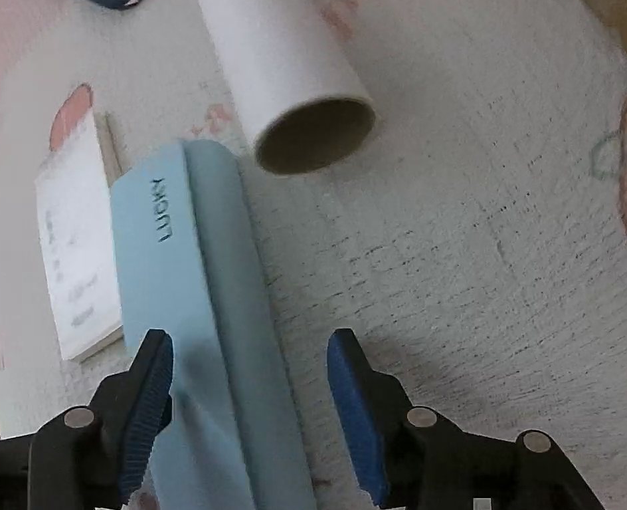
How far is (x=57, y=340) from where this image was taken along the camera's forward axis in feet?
0.678

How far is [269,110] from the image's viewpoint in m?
0.111

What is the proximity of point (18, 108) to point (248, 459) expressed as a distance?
361mm

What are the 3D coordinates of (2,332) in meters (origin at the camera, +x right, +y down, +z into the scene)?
(-0.240, 0.066, 0.248)

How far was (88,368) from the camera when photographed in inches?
7.46

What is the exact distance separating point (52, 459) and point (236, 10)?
144 mm

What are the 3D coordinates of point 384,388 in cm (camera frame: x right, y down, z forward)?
(1.7, 3.2, 9.3)

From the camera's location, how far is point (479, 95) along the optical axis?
0.396ft

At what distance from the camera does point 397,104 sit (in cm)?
13.4

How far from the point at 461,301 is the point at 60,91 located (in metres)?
0.303

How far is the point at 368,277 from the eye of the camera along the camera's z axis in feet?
0.432

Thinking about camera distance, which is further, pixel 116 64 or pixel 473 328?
pixel 116 64

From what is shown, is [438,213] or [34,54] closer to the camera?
[438,213]

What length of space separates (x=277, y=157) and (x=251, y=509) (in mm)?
112

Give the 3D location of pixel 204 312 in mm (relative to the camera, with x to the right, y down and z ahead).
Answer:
(-34, 18, 123)

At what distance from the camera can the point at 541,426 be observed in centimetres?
10.0

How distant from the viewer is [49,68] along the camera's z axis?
10.35 inches

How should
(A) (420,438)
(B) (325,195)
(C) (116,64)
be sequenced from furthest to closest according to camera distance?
(C) (116,64)
(B) (325,195)
(A) (420,438)

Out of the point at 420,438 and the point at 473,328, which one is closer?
the point at 420,438

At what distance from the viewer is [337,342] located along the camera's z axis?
111 millimetres

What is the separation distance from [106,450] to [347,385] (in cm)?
5.9

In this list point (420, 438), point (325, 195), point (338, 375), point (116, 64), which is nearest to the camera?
point (420, 438)

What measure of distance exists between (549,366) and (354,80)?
0.102m
